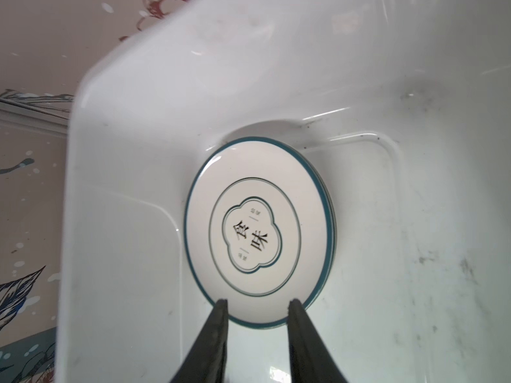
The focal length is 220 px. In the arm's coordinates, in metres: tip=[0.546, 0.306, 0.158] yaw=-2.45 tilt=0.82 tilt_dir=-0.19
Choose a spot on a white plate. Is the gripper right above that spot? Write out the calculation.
White plate: at (259, 218)
Where the gripper would land: (327, 264)
Offset right in the picture ≈ -0.072 m
Offset up in the picture ≈ 0.035 m
Picture right, in the arm's axes = (cos(yaw), sin(yaw)) = (cos(-2.45), sin(-2.45)) = (-0.770, -0.638)
Picture up, in the arm's axes = (-sin(yaw), cos(yaw)) = (0.638, -0.770)
Move = offset right * picture right + offset up * picture up = -0.072 * (-0.770, -0.638) + 0.035 * (0.638, -0.770) = (0.078, 0.019) m
Goal = tip + move = (0.546, 0.306) + (0.078, 0.019) = (0.624, 0.325) m
Length of the move = sqrt(0.078^2 + 0.019^2) = 0.080 m
Lined up (within 0.02 m)? 0.080 >= 0.02, so no
